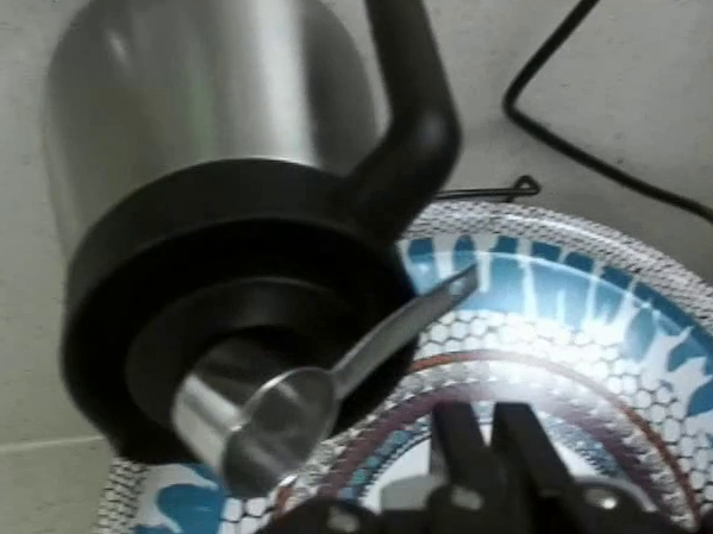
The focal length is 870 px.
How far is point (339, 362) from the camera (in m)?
0.302
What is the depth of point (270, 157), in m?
0.298
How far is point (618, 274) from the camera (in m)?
0.484
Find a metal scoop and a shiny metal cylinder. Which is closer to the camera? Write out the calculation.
Metal scoop: pixel (256, 407), depth ~ 28.2 cm
Shiny metal cylinder: pixel (208, 68), depth ~ 32.4 cm
Comparison: 28.2 < 32.4
Closer to the camera: metal scoop
